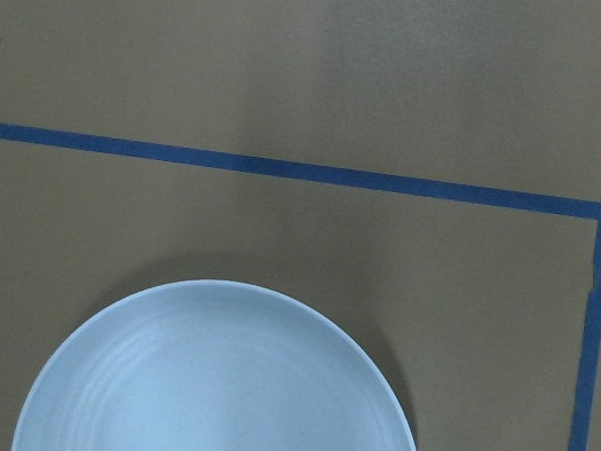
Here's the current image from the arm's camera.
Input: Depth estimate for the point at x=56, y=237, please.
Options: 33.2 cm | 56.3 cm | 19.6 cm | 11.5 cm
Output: 33.2 cm
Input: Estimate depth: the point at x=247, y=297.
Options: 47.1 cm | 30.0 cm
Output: 30.0 cm
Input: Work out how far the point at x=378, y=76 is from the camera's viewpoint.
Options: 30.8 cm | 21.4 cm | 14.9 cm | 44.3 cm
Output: 30.8 cm
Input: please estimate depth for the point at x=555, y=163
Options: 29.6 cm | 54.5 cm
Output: 29.6 cm
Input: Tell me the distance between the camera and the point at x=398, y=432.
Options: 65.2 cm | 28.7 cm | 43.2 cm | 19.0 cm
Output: 28.7 cm
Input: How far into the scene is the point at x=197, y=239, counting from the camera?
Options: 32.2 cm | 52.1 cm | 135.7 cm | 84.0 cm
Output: 32.2 cm
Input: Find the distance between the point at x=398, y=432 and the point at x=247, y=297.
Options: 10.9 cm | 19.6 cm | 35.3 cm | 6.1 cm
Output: 10.9 cm
